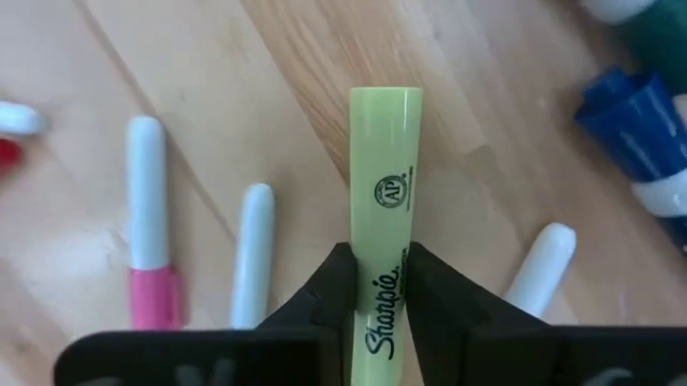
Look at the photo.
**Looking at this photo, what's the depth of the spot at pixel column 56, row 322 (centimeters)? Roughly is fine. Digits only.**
14

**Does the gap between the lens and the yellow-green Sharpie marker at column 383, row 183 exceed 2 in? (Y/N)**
Y

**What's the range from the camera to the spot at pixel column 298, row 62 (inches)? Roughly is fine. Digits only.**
4

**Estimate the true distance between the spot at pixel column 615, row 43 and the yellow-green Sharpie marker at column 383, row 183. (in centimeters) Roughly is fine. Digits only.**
7

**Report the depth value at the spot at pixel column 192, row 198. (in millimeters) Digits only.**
120

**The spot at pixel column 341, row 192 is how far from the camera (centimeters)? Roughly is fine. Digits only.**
11

